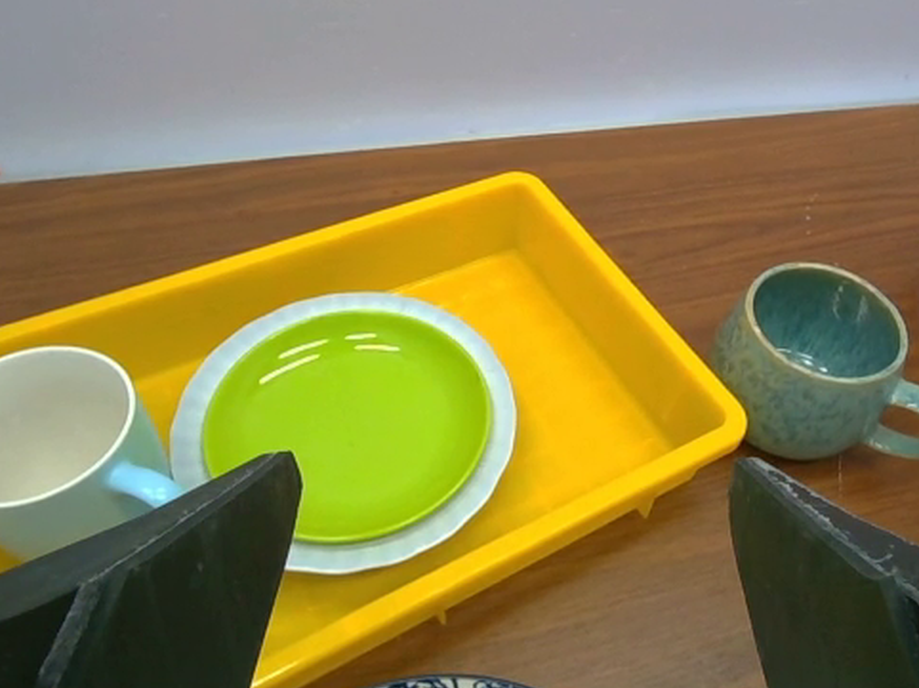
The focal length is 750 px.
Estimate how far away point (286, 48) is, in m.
0.566
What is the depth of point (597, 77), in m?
0.659
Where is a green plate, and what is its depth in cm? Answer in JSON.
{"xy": [380, 408], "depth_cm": 42.6}
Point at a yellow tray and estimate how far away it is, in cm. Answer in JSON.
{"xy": [622, 412], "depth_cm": 46.7}
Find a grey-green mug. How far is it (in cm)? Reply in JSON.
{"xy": [813, 345], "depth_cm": 48.3}
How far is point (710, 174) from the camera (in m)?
0.633
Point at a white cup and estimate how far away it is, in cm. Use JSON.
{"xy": [46, 450], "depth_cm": 34.6}
